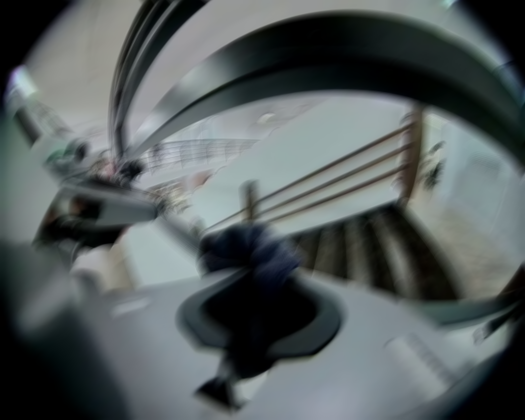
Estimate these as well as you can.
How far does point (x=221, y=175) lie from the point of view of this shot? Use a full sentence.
The estimated depth of point (x=221, y=175) from the camera is 2.16 m.

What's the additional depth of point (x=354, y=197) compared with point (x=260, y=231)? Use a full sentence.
The difference in camera distance, point (x=354, y=197) minus point (x=260, y=231), is 1.09 m.

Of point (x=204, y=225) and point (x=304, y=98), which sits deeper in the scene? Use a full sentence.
Of the two, point (x=204, y=225) and point (x=304, y=98), the farther is point (x=304, y=98).

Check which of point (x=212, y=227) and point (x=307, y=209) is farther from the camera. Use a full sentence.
Between point (x=212, y=227) and point (x=307, y=209), the object deeper in the scene is point (x=212, y=227).

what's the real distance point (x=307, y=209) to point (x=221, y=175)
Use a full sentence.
Taking depth into account, point (x=307, y=209) and point (x=221, y=175) are 1.60 m apart.

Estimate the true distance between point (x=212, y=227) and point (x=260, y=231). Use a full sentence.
The distance separating point (x=212, y=227) and point (x=260, y=231) is roughly 3.17 m.

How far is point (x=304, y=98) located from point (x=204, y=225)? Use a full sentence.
The distance from point (x=304, y=98) to point (x=204, y=225) is 6.60 m.

